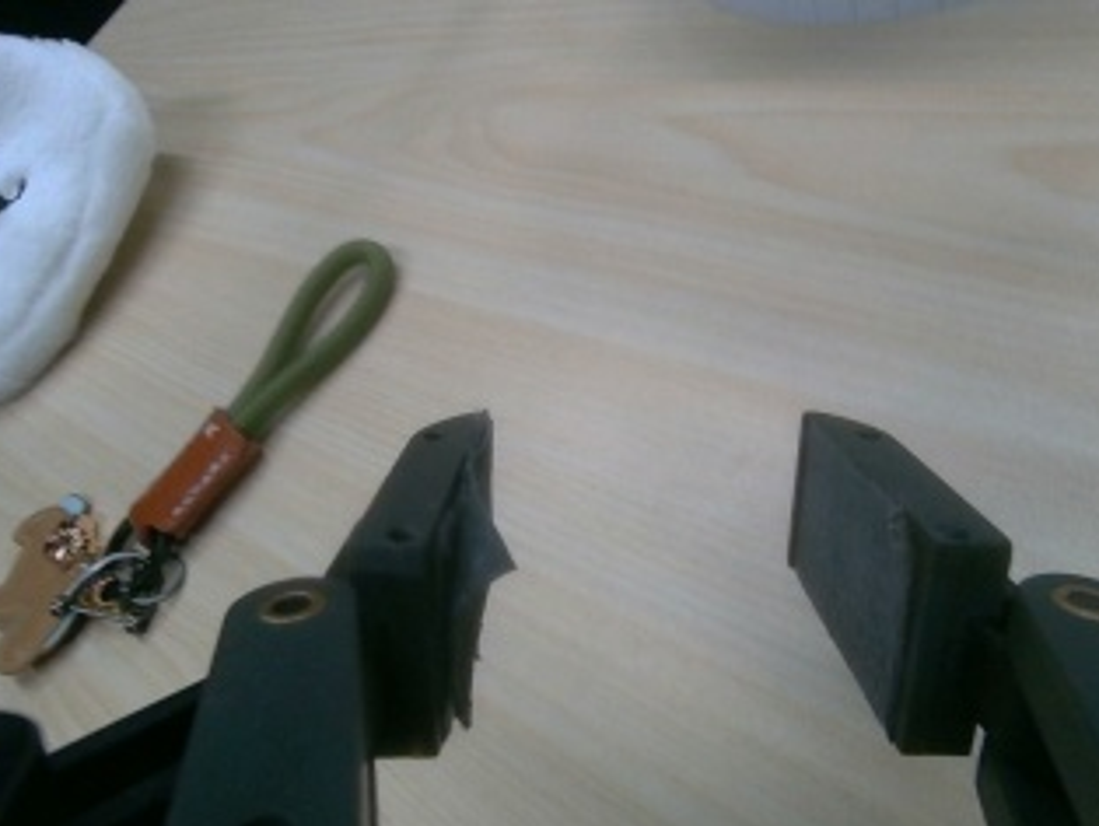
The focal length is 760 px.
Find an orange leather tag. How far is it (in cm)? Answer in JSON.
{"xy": [215, 463], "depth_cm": 20.4}
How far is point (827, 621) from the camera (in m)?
0.09
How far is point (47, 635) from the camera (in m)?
0.21
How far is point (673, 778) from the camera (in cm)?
12.7
